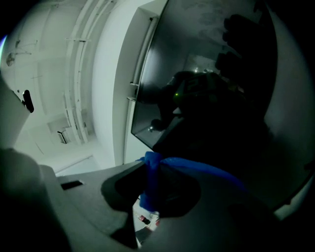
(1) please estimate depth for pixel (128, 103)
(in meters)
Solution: I'd say 0.734 m.
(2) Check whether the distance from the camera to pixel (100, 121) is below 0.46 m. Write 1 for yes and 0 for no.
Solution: 0
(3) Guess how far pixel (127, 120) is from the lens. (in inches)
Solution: That's 31.3 in.
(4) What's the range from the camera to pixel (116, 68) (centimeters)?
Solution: Its depth is about 45.9 cm.
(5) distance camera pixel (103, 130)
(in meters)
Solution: I'd say 0.970 m.
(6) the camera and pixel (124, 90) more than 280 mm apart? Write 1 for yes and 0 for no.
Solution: 1
